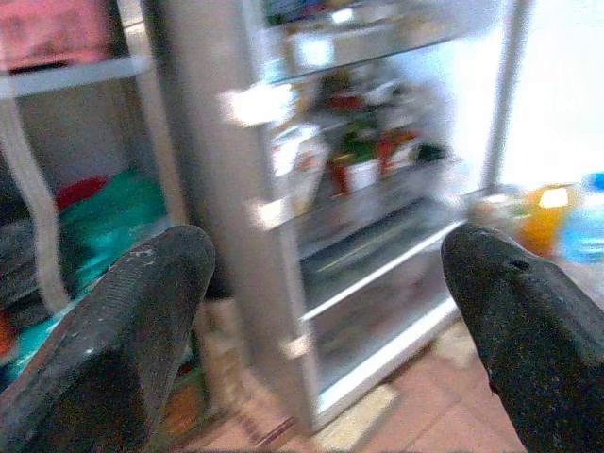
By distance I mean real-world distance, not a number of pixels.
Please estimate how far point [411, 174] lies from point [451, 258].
They're about 802 mm apart.
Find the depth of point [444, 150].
The depth is 859 mm.
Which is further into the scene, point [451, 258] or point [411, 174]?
It would be point [411, 174].
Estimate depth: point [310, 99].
The camera is 773 mm from point [310, 99].
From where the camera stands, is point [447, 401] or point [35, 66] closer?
Point [35, 66].
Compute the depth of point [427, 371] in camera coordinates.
It's roughly 947 mm from the lens.
